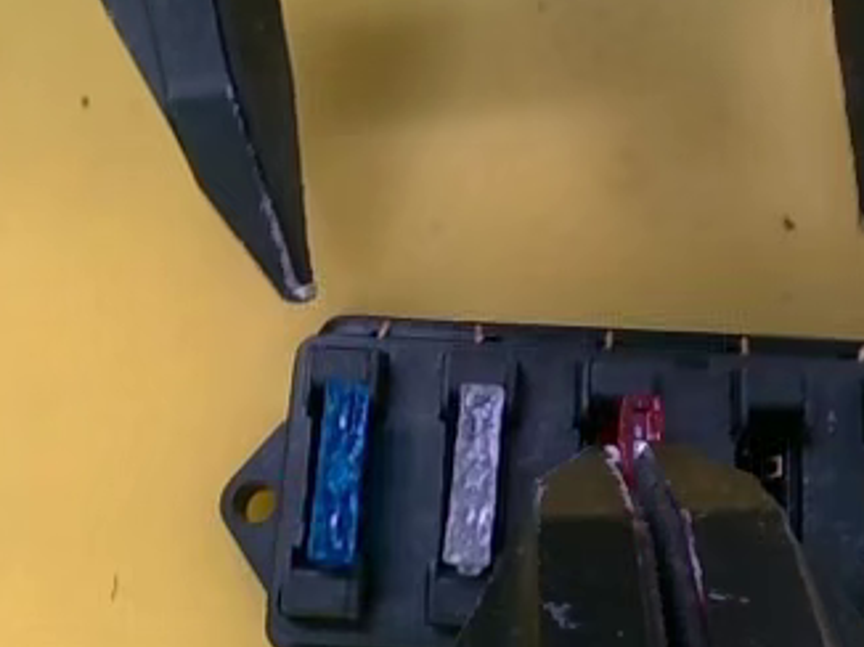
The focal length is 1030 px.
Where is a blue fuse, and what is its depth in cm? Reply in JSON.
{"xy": [340, 460], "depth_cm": 11.7}
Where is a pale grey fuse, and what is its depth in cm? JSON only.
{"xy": [470, 521], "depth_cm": 11.7}
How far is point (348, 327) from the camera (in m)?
0.13
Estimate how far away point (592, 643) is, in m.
0.07
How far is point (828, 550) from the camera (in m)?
0.12
